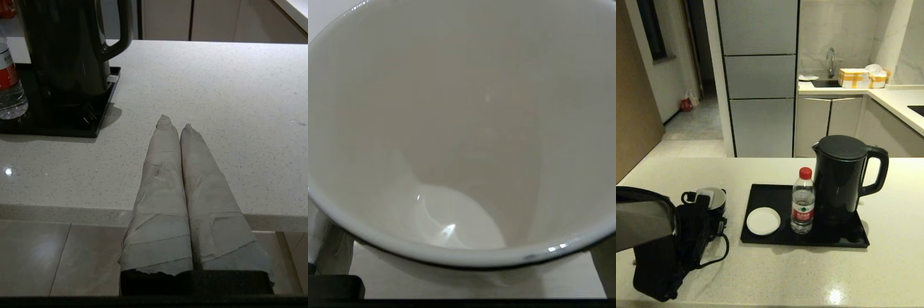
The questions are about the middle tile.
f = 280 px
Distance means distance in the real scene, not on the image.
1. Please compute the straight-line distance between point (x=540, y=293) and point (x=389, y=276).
around 0.086 m
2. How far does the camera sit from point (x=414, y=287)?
around 0.157 m
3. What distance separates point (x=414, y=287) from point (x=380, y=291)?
around 0.021 m
